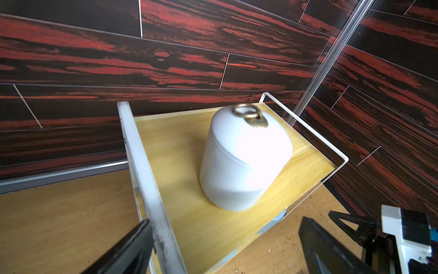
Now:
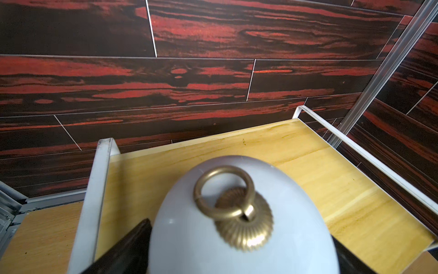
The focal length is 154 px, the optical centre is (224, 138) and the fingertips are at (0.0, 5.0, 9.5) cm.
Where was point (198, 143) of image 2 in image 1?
[193, 113]
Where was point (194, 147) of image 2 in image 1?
[191, 116]
